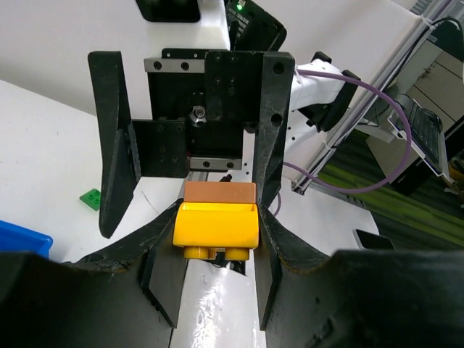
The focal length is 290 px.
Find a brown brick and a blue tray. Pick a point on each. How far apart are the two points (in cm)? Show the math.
Brown brick: at (199, 191), depth: about 12.6 cm
Blue tray: at (17, 238), depth: about 42.9 cm
Offset in the image plane: about 32.5 cm
Depth offset = 42.9 - 12.6 = 30.3 cm
Total distance = sqrt(offset in the image plane^2 + depth offset^2) = sqrt(32.5^2 + 30.3^2) = 44.4 cm
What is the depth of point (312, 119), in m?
0.533
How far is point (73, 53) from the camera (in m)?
0.744
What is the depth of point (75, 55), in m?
0.747
